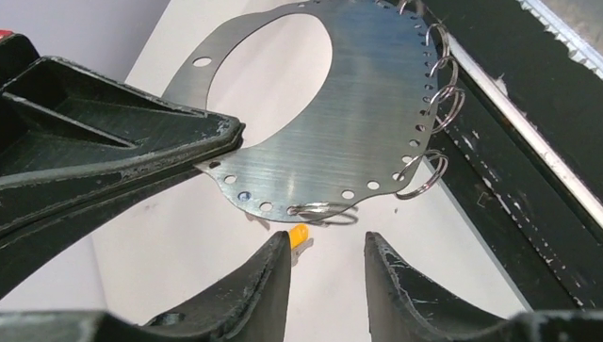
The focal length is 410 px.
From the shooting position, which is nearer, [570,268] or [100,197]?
[100,197]

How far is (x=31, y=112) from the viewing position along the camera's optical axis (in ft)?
0.50

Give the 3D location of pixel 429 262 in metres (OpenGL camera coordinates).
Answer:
(0.124, -0.089, -0.381)

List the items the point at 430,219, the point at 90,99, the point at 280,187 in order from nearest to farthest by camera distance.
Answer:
the point at 280,187, the point at 90,99, the point at 430,219

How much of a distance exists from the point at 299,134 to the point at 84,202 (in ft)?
0.25

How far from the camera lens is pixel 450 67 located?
1.254ft

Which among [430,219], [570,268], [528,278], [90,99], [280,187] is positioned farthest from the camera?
[430,219]

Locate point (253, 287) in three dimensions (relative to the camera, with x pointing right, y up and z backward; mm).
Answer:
(-11, -27, -92)

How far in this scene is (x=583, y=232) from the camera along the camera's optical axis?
0.963 ft

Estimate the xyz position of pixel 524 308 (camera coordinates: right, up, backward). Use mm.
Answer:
(187, -115, -319)

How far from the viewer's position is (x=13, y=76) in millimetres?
155

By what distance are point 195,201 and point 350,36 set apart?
0.51 m

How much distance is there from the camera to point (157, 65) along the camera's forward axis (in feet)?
2.57

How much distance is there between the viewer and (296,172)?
14.2cm

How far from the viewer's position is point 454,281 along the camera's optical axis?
36.2cm

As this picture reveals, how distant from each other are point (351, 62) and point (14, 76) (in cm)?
13.0

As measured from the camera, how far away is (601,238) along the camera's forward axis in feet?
0.93

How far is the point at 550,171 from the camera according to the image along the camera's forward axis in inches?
12.36

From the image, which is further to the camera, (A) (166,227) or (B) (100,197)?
(A) (166,227)

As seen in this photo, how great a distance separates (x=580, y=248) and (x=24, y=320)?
1.167ft

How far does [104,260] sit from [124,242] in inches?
3.92

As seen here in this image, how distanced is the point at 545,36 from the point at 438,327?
0.35 meters
